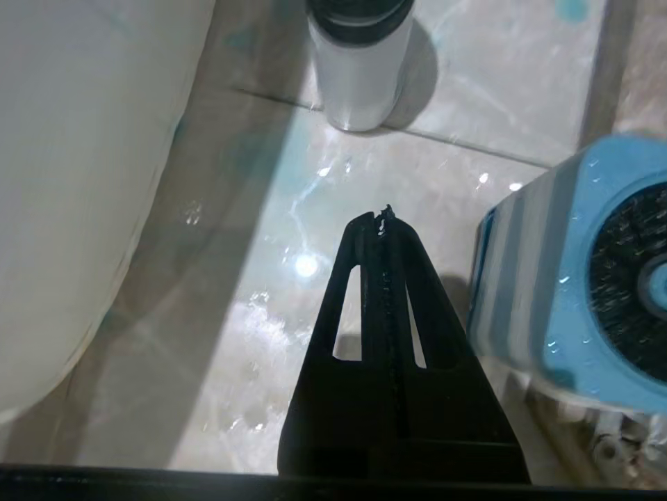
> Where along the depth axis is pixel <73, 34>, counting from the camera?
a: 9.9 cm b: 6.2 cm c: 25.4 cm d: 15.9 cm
c
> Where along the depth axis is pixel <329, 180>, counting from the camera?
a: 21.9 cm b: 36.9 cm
b
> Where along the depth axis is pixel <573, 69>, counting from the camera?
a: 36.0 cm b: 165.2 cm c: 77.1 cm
a
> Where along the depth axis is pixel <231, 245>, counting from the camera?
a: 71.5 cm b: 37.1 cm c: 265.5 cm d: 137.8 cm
b
